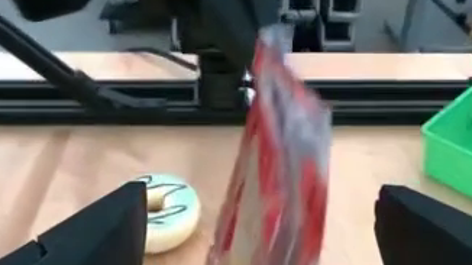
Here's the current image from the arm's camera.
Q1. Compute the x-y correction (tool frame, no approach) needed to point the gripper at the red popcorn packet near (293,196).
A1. Right: 8 mm, then up: 0 mm.

